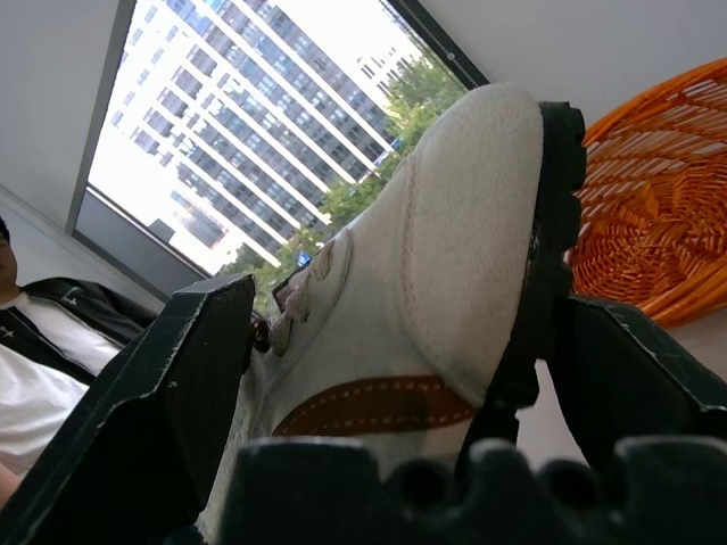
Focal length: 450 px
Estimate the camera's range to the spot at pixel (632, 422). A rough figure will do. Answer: About 7 cm.
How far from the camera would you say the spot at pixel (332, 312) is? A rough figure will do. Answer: Estimated at 9 cm.
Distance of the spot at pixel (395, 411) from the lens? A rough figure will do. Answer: That's 7 cm.
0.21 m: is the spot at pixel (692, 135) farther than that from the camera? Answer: yes
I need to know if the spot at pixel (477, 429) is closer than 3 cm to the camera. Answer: no
